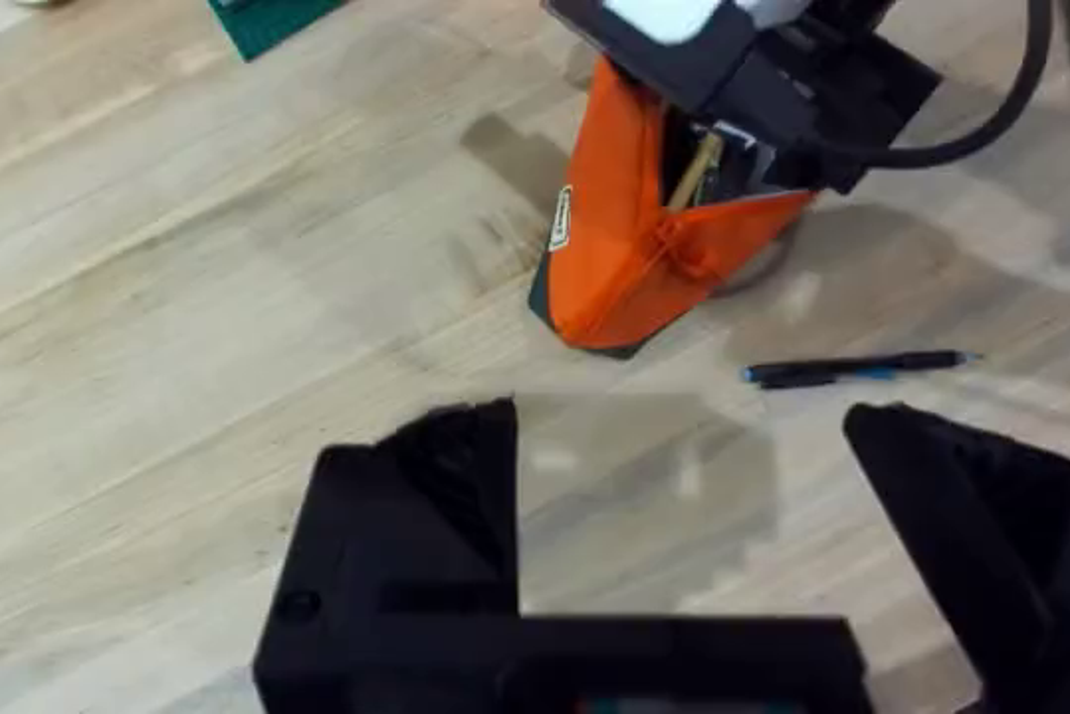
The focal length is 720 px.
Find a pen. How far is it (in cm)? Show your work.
Location: (858, 367)
Opposite edges: (746, 378), (965, 361)
Size in pixels = √((965 - 746)² + (378 - 361)²) = 220 px
Physical size ≈ 13.7 cm
Distance from the camera = focal length × physical size / size in pixels = 720 × 13.7 / 220 = 44.8 cm
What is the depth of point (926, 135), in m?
0.470
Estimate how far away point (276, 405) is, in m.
0.465
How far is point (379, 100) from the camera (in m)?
0.485
